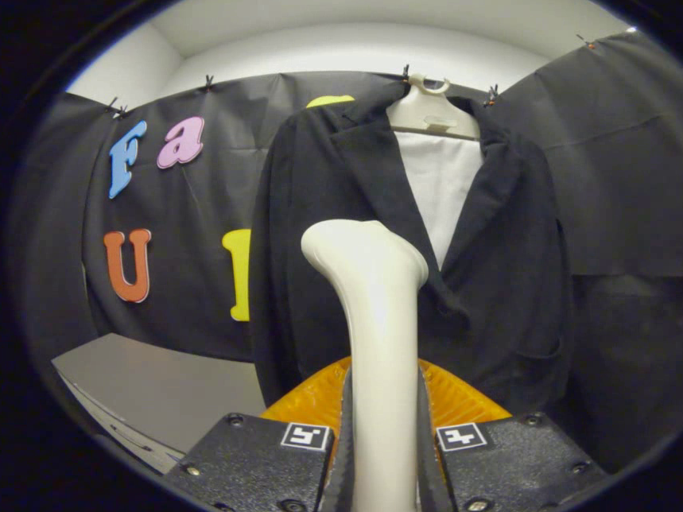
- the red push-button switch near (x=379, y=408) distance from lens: not found
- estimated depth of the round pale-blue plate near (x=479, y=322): round pale-blue plate not visible
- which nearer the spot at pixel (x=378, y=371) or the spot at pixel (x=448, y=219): the spot at pixel (x=378, y=371)
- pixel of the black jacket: (x=296, y=296)
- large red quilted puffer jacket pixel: not visible
